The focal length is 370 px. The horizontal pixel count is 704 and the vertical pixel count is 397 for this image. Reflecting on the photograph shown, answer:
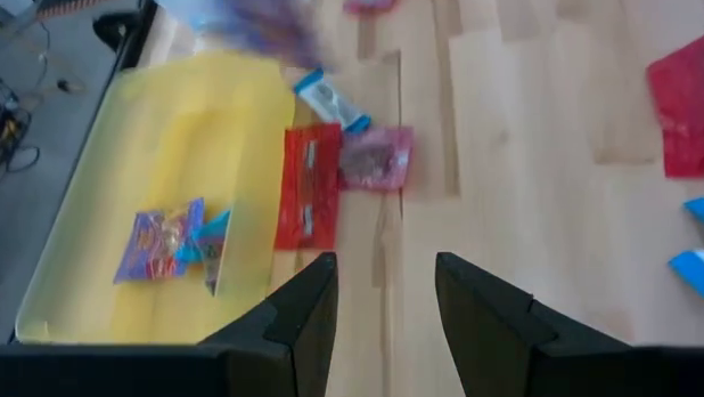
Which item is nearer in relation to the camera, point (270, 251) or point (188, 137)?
point (270, 251)

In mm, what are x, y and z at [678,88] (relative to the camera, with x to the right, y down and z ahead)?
(212, -71, 237)

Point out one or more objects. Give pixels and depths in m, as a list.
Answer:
- small pinkish wrapped sweet (375, 158): 0.295 m
- slim blue-and-white bar (326, 102): 0.333 m
- flat red foil packet (308, 185): 0.303 m

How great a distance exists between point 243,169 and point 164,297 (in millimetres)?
150

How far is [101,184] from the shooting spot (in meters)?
0.357

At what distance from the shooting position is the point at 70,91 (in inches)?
89.68

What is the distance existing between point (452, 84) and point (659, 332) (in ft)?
0.711

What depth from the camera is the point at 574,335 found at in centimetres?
6.0

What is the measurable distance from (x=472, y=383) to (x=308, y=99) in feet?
0.983

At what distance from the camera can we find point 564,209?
239mm

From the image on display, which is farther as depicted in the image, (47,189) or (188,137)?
(47,189)

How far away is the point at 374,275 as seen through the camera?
0.872 feet

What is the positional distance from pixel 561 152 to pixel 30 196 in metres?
2.542

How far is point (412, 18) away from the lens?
35.2 centimetres

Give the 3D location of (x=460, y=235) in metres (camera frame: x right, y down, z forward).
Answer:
(0.075, 0.026, 0.256)

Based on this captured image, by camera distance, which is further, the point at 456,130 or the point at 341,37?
the point at 341,37

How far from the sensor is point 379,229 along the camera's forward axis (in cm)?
27.8

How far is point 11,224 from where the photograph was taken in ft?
6.341
